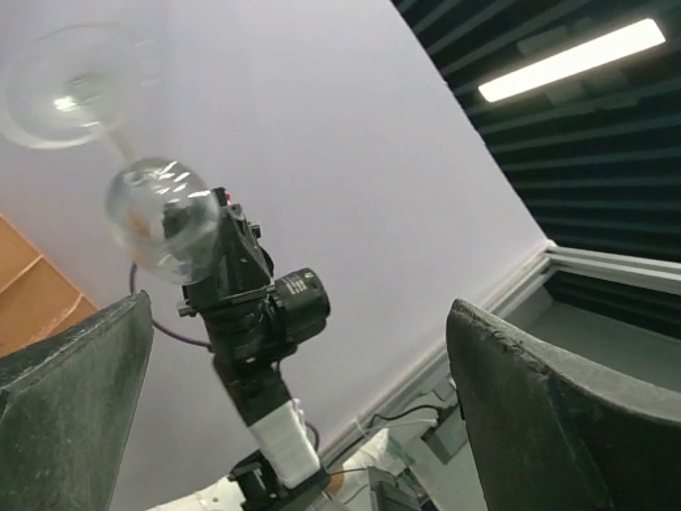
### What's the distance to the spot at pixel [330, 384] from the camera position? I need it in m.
0.898 meters

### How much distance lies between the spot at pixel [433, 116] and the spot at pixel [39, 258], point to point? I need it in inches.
25.8 inches

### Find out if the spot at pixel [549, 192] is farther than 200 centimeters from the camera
yes

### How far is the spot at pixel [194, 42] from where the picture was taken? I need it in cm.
77.0 centimeters

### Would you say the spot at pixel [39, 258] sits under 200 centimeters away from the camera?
yes

